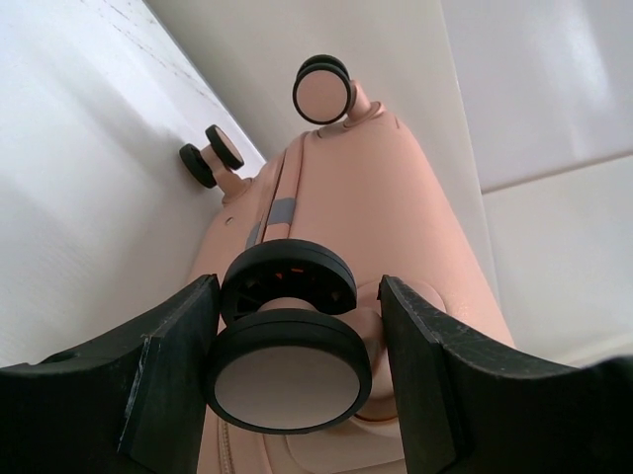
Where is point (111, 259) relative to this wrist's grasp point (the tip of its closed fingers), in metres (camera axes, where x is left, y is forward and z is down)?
(0.155, 0.147, -0.003)

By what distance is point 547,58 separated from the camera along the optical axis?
1.927ft

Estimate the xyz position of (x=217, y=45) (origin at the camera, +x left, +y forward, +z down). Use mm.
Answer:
(156, 588, -301)

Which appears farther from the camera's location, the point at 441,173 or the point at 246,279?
the point at 441,173

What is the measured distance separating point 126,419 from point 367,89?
624 mm

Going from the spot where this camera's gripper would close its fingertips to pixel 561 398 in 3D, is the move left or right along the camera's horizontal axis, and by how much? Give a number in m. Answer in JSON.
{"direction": "right", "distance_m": 0.034}

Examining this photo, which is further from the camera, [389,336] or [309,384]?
[389,336]

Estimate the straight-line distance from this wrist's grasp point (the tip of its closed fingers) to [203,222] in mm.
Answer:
296

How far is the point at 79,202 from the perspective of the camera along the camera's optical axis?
11.44 inches

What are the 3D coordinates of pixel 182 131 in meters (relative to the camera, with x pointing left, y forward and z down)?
(0.161, 0.453, -0.130)

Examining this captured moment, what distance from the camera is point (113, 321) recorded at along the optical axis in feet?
0.906

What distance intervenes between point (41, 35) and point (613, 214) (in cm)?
91.2

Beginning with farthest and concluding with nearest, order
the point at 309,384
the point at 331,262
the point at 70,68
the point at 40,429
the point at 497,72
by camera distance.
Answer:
the point at 497,72, the point at 70,68, the point at 331,262, the point at 309,384, the point at 40,429

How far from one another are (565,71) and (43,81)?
68.4cm

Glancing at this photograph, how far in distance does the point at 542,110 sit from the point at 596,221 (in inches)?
10.88

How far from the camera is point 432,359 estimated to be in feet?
0.276

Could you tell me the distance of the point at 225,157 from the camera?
1.348ft

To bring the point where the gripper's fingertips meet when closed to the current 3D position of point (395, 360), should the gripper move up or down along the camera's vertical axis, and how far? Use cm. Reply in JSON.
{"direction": "down", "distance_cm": 2.2}

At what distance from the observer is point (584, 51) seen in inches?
22.84

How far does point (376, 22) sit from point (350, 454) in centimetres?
58.6

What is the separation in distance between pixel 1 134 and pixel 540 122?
2.336 feet

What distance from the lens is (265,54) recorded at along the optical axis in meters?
0.593

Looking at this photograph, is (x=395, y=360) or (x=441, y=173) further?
(x=441, y=173)

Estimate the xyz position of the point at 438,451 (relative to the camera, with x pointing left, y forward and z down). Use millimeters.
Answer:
(-25, 81, 44)

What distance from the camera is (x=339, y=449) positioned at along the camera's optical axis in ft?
0.453

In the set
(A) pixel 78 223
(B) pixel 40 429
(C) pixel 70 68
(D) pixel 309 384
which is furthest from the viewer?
(C) pixel 70 68

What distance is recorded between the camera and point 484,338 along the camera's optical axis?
8.7 cm
